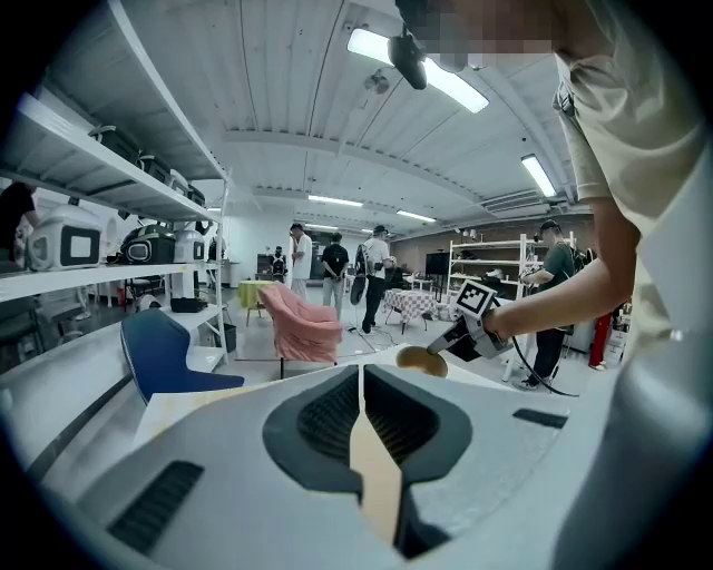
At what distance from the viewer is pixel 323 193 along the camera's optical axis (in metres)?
3.972

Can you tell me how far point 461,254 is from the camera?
4.210 metres

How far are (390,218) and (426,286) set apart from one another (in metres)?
2.695

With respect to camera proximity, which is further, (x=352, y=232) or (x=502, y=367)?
(x=352, y=232)

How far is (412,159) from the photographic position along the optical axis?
237.6 cm

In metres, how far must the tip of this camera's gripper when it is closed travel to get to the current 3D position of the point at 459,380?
0.465

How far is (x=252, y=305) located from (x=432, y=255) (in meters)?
5.296

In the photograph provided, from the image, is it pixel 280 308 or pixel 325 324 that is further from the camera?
pixel 325 324

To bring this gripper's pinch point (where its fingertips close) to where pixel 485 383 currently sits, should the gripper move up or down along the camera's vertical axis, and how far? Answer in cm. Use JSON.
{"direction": "down", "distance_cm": 23.3}

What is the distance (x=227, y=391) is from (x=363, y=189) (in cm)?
423.7

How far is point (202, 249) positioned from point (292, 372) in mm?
1404

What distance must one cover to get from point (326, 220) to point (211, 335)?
4.344 metres

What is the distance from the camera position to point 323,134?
6.242ft

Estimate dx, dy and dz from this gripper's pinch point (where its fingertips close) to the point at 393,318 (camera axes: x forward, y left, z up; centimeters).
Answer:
(344.3, -76.0, -73.0)

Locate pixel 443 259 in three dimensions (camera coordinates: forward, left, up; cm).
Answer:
(493.5, -268.8, 72.0)

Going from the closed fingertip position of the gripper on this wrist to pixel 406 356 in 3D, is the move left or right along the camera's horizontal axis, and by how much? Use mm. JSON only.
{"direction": "right", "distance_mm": 111}

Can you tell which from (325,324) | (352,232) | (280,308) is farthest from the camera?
(352,232)

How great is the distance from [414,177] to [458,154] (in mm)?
884

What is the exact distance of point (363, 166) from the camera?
271.6 centimetres

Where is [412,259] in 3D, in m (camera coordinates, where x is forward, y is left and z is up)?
(5.799, -1.936, 0.815)

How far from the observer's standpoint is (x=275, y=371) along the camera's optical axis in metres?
1.501

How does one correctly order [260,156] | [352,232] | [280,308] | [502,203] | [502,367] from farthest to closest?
[352,232] → [502,203] → [260,156] → [502,367] → [280,308]

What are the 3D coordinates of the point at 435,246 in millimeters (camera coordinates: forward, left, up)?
(5341, -2592, 1227)

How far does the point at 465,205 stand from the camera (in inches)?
146.47

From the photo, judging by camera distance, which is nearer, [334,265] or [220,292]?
[220,292]

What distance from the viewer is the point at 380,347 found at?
2.211m

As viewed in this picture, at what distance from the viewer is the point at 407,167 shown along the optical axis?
8.123ft
